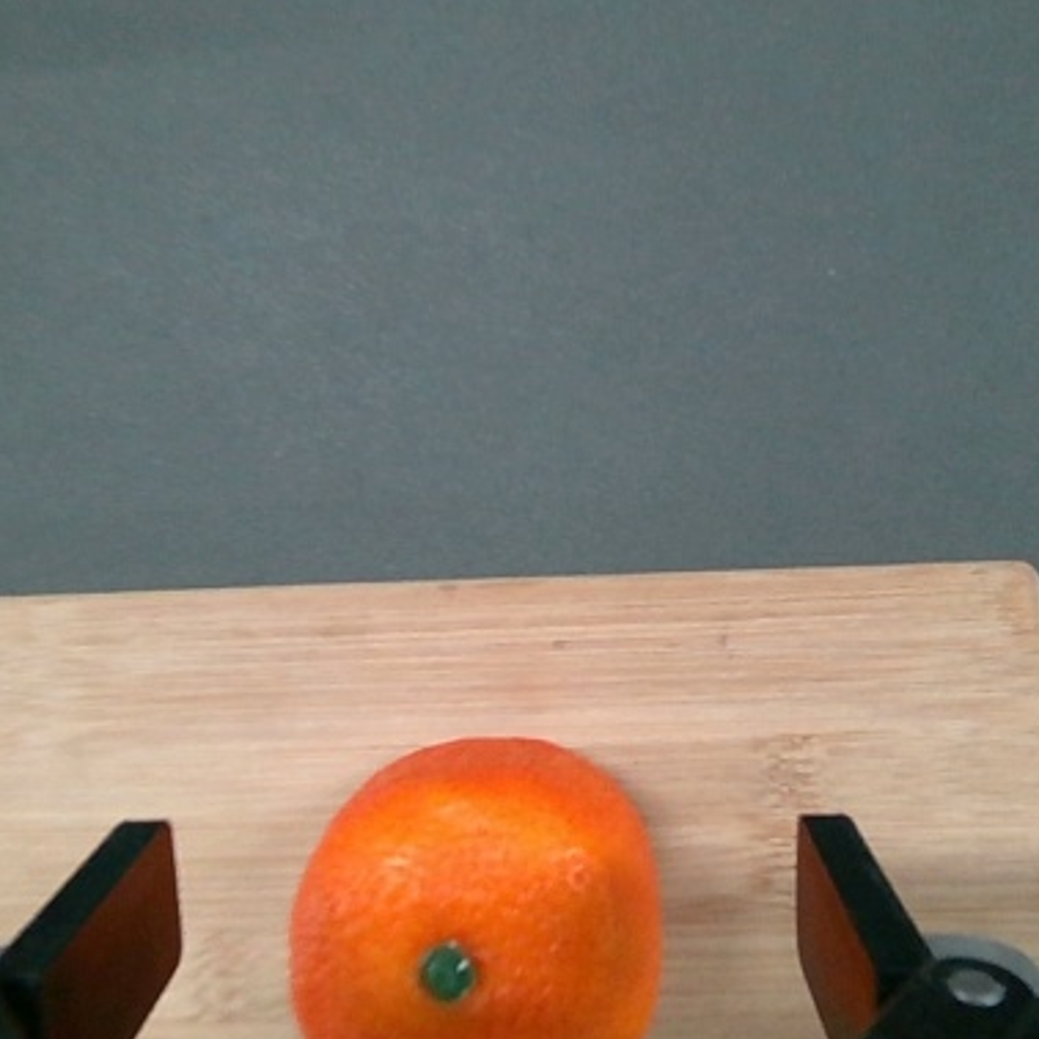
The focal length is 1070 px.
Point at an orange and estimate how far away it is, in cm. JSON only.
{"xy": [479, 930], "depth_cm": 17.2}
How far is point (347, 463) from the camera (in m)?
0.254
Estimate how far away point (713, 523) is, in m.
0.249
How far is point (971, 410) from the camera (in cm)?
24.9
